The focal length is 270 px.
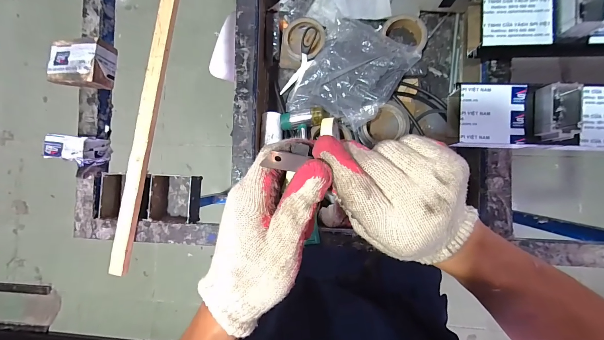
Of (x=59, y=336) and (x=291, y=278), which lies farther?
(x=59, y=336)

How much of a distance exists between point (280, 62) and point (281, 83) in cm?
4.8

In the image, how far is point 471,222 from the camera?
232 millimetres

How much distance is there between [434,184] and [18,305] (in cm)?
218.1

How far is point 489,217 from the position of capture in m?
0.497

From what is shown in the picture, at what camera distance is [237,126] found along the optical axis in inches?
21.48

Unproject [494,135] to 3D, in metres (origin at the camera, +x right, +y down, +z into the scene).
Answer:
(0.321, -0.058, 0.450)

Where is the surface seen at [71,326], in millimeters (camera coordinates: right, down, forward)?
(-1203, 815, 1409)

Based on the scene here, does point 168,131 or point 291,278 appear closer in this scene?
point 291,278

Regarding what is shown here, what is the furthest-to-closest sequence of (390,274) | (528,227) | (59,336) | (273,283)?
(59,336)
(528,227)
(390,274)
(273,283)

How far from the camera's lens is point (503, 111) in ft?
1.475

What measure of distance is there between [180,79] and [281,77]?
3.341 ft

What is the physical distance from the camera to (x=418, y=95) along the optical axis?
0.615 meters

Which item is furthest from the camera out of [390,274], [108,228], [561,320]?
[108,228]

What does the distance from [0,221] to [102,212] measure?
1477 mm

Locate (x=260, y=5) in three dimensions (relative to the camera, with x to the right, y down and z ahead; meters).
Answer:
(-0.091, -0.366, 0.600)

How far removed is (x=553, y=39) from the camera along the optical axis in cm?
44.8

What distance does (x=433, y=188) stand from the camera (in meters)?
0.185

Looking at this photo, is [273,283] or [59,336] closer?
[273,283]

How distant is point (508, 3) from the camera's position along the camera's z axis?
0.458 metres

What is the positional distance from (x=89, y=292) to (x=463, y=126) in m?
1.885

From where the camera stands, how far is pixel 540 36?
45.3 cm

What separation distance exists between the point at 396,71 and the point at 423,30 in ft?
0.395
